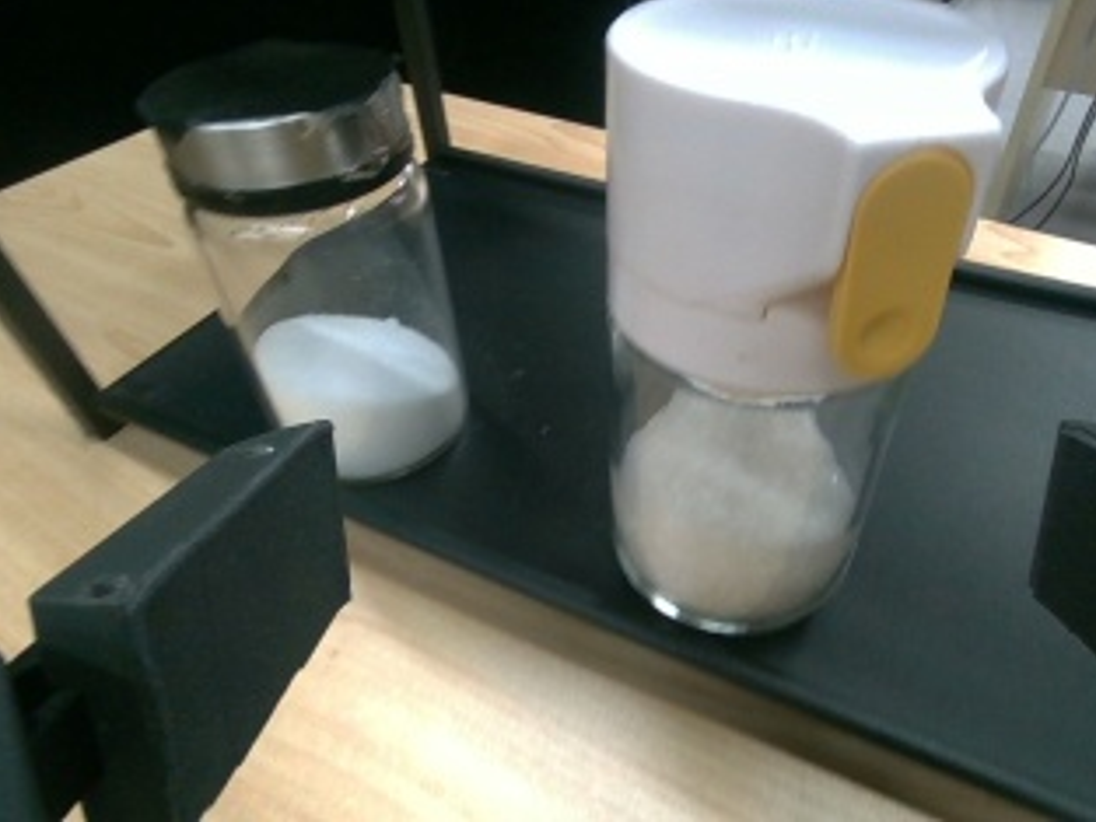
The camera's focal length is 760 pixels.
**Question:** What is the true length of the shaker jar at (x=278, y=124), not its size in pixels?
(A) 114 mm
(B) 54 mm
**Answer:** A

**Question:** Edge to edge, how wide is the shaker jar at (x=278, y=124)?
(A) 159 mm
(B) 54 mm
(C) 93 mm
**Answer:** B

